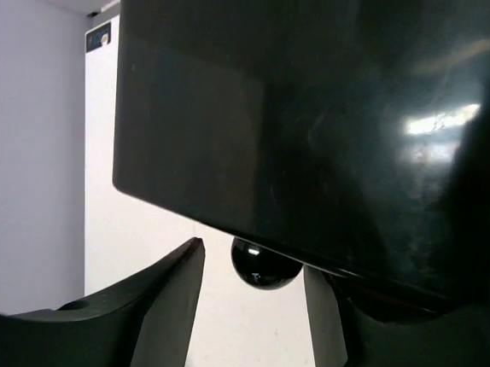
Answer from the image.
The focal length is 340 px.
Fingertips to the black knob: how far? I need it in inches. No need to be exact. Say it as you would aloud. -> one inch
